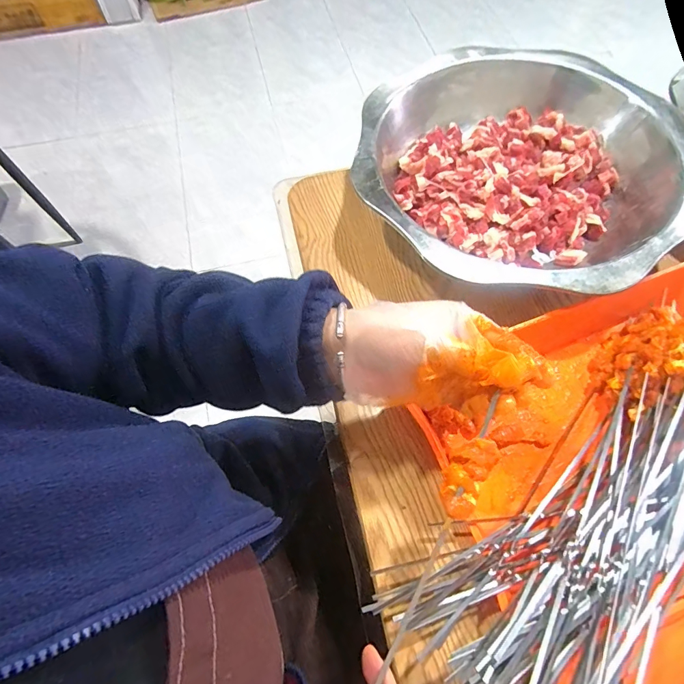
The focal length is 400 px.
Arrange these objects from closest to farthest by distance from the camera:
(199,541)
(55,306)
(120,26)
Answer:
(199,541) → (55,306) → (120,26)

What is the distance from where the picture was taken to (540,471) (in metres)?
0.346

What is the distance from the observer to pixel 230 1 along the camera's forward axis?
2107mm

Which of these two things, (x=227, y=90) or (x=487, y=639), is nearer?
(x=487, y=639)

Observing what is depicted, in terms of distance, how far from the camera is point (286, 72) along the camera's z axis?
1.819m

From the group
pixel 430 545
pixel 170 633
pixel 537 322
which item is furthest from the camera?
pixel 537 322

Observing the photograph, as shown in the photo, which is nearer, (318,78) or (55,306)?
(55,306)

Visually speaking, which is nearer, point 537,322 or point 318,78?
point 537,322

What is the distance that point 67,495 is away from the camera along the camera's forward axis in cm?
17.7

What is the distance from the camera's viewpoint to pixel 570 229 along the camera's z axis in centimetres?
44.5

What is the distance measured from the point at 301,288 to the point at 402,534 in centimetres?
22.8

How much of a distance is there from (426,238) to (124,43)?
2.435 m

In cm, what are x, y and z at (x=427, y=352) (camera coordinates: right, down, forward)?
(5.6, 0.7, 25.7)

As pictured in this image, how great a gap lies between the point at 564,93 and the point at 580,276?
0.817 feet

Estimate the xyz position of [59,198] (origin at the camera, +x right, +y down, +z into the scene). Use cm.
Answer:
(-101.6, -51.4, 149.6)

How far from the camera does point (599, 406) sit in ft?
1.215

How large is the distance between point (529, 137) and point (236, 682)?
1.984 feet

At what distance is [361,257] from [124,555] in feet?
1.231

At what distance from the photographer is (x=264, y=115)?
1.721 m

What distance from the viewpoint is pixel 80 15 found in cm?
204.2

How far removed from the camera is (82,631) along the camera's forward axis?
153mm

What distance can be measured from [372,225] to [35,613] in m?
0.442

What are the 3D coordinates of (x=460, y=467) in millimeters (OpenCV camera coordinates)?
(78, 83, 256)
